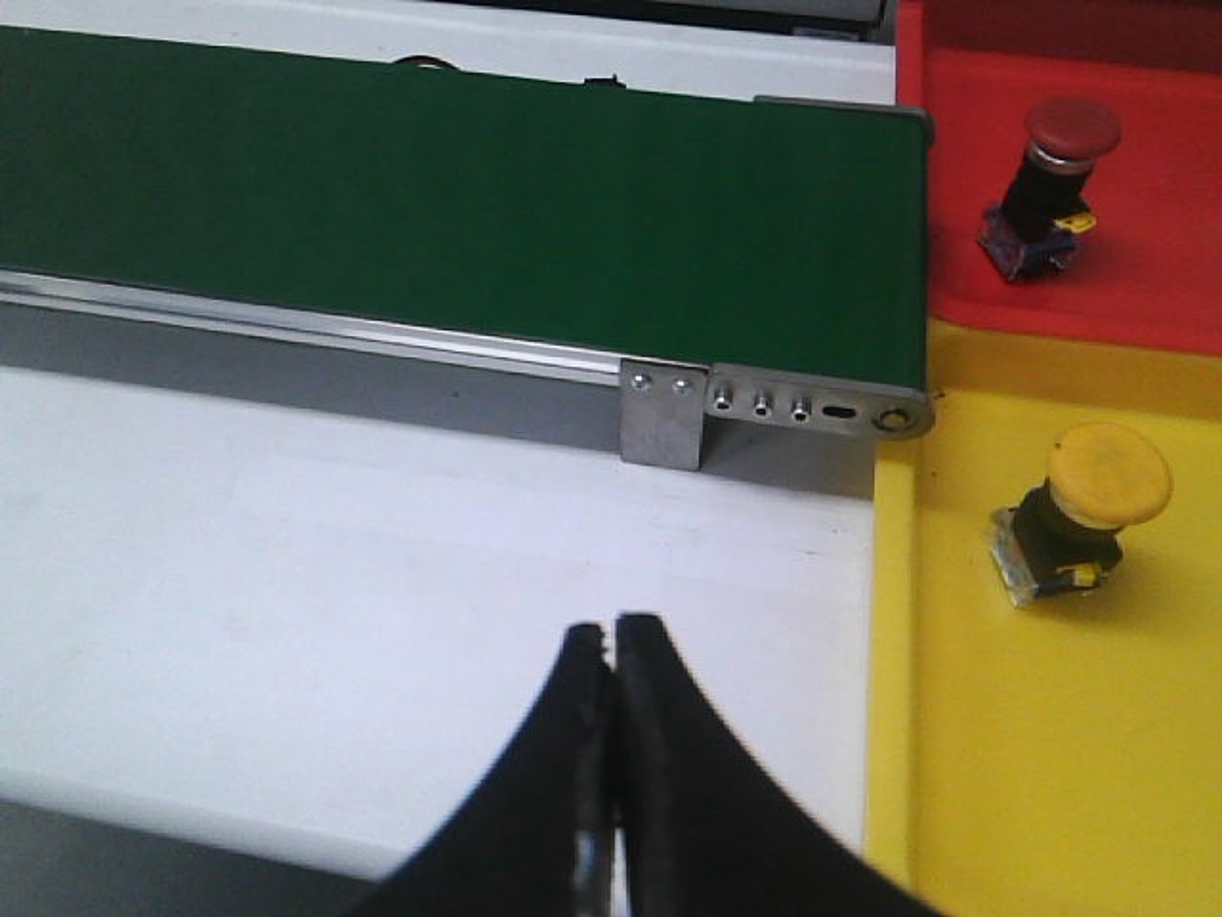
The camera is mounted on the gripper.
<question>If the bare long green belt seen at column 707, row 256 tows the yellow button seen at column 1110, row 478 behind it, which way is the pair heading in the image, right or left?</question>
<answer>left</answer>
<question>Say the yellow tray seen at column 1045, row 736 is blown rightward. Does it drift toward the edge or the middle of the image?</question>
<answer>the edge</answer>
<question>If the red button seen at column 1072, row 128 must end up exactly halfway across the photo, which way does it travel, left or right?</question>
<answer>left</answer>
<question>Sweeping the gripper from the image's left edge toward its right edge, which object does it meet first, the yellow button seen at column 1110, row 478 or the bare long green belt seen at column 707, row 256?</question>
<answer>the bare long green belt</answer>
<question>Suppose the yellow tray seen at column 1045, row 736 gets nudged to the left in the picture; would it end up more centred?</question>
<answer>yes</answer>
